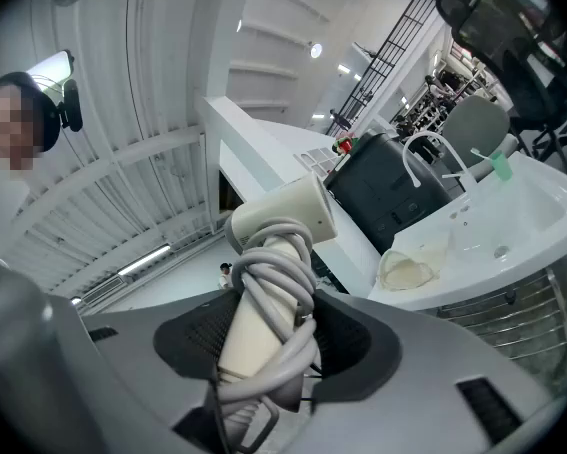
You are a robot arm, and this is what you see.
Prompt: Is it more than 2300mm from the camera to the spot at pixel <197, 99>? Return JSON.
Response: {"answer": false}

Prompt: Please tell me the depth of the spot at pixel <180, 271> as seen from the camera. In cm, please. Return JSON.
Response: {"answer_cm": 362.9}

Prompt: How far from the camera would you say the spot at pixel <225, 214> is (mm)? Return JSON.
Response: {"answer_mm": 3545}

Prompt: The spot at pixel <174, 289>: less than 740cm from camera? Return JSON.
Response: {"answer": true}

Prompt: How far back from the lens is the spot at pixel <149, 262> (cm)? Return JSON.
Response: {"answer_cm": 327.9}

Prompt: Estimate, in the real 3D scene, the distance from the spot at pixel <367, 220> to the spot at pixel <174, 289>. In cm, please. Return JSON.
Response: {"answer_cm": 457.1}

